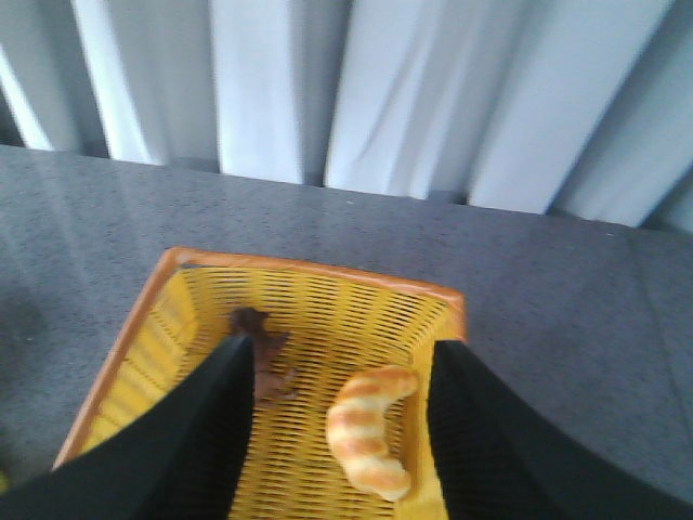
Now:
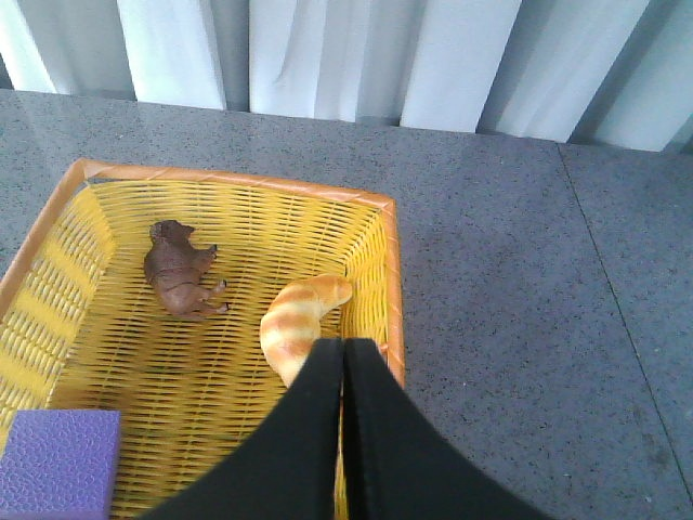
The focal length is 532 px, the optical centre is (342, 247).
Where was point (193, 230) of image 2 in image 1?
[268, 315]
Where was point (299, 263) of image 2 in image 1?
[365, 349]
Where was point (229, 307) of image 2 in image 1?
[297, 392]
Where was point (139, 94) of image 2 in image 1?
[224, 168]
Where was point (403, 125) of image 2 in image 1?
[472, 204]
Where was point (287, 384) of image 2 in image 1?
[350, 480]
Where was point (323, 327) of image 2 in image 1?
[386, 419]
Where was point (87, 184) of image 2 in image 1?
[178, 270]
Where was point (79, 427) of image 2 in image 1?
out of view
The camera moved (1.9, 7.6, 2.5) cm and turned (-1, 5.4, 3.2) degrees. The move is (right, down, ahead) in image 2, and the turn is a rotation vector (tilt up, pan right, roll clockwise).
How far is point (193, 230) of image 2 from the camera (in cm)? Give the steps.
Match in image 1: (268, 315)
Lens distortion: small
With the camera's turn undone = (268, 315) rotated by (1, -5.4, -3.2) degrees = (220, 312)
Parallax in y = 312 - 230 = 82 px
Pixels from centre = 312 - 247 = 65 px
Depth = (focal length * move down - pixels from centre * move ahead) / parallax = (532 * 7.6 - 65 * 2.5) / 82 = (4043.2 - 162.5) / 82 = 3880.7 / 82 = 47.3 cm
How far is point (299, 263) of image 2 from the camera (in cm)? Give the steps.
Match in image 1: (365, 349)
Lens distortion: small
With the camera's turn undone = (365, 349) rotated by (1, -5.4, -3.2) degrees = (320, 339)
Parallax in y = 339 - 263 = 76 px
Pixels from centre = 339 - 247 = 92 px
Depth = (focal length * move down - pixels from centre * move ahead) / parallax = (532 * 7.6 - 92 * 2.5) / 76 = (4043.2 - 230) / 76 = 3813.2 / 76 = 50.2 cm
